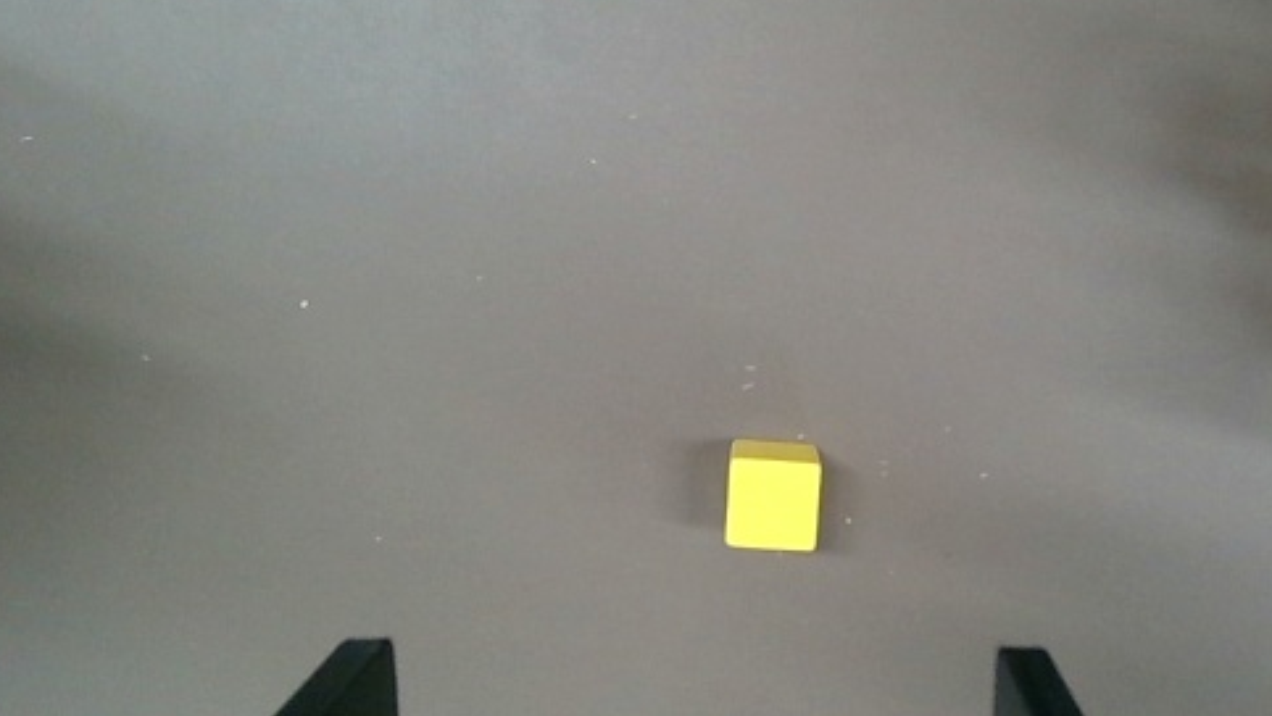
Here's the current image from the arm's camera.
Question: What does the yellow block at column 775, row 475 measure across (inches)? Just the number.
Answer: 1.9

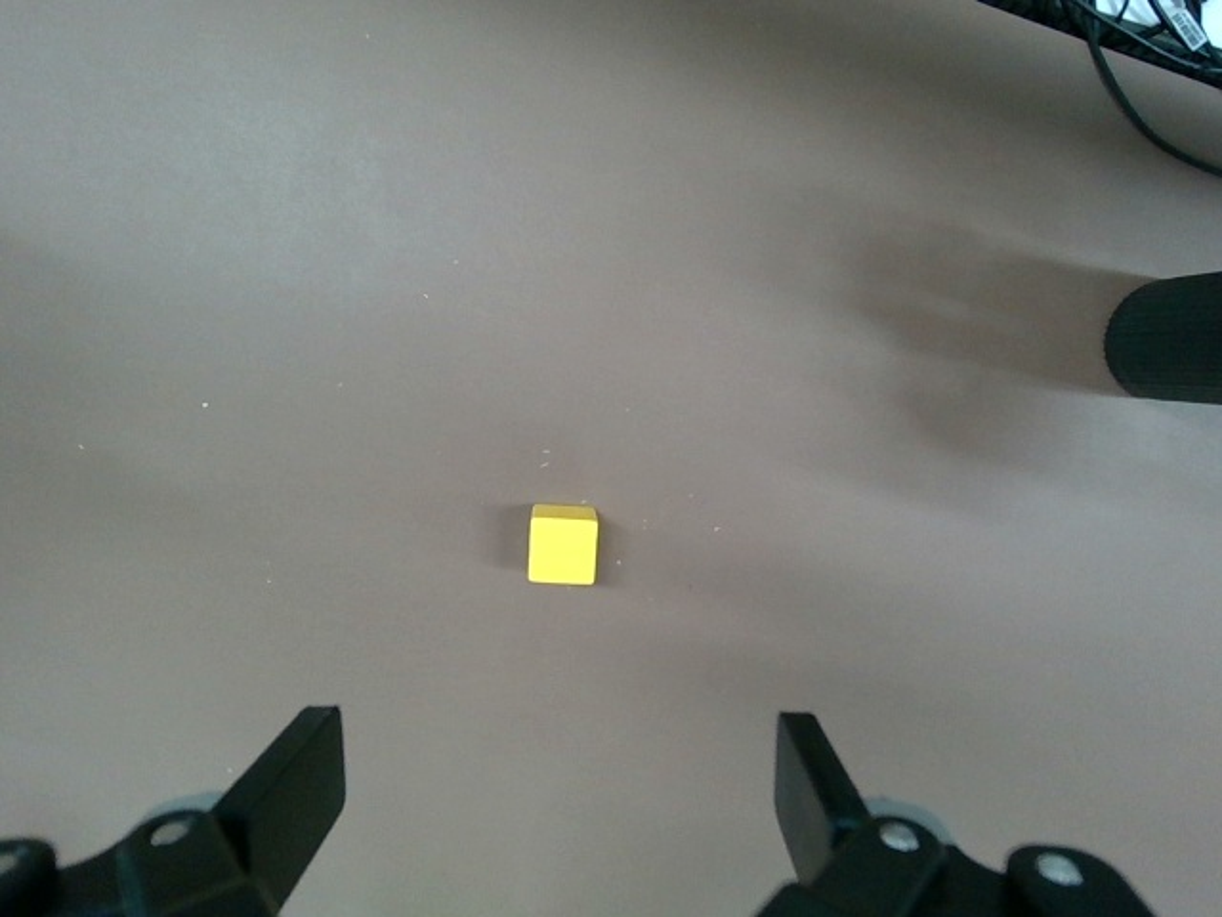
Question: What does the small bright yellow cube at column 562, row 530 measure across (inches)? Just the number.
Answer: 1.9

